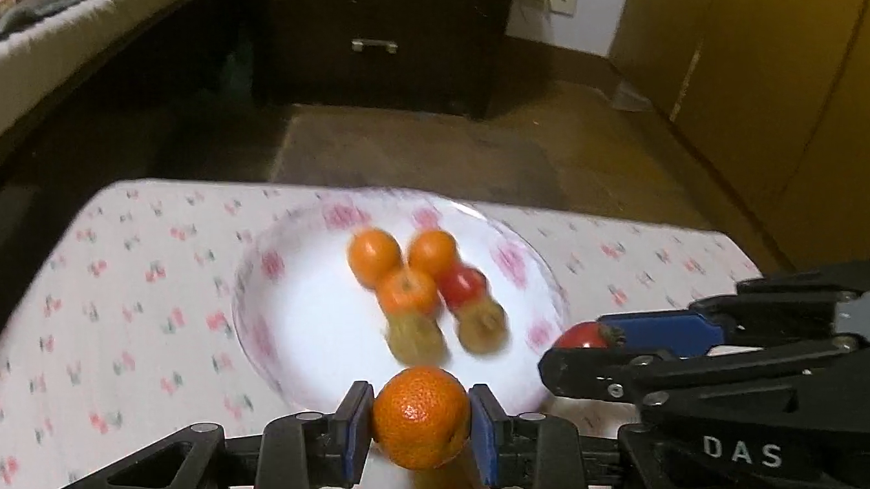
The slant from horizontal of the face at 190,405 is 0 degrees.
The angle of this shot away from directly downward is 52 degrees.
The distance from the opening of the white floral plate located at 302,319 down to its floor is 2.9 cm.
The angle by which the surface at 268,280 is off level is 43 degrees.
